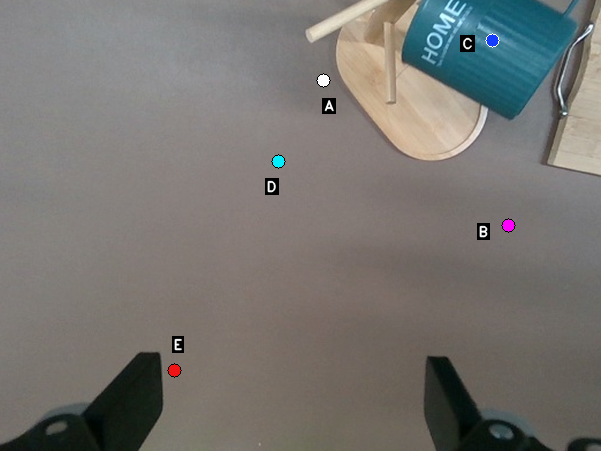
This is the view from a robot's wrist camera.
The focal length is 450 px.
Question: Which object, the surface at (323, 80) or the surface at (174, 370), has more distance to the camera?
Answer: the surface at (174, 370)

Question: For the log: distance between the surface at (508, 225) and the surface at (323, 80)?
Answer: 31.4 centimetres

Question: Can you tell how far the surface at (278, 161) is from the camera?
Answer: 57.7 centimetres

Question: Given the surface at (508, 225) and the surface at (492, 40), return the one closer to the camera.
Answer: the surface at (492, 40)

